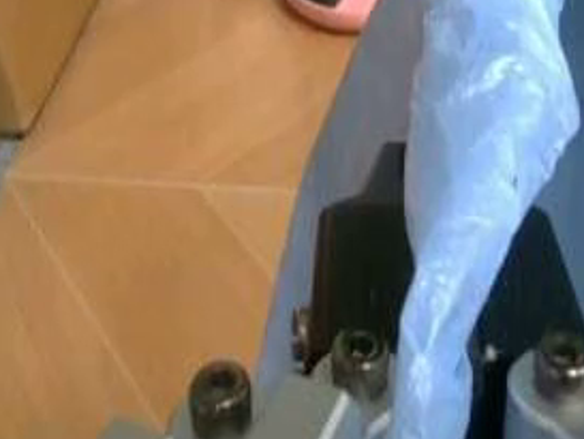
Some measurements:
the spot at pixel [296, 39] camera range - 33.0 in
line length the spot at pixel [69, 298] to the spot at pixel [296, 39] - 14.1 in
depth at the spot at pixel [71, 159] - 28.9 in
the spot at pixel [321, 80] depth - 31.1 in
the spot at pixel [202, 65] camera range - 32.1 in
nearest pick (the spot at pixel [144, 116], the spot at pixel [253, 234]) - The spot at pixel [253, 234]
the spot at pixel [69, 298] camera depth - 25.0 in
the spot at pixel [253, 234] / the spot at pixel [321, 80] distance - 7.6 in
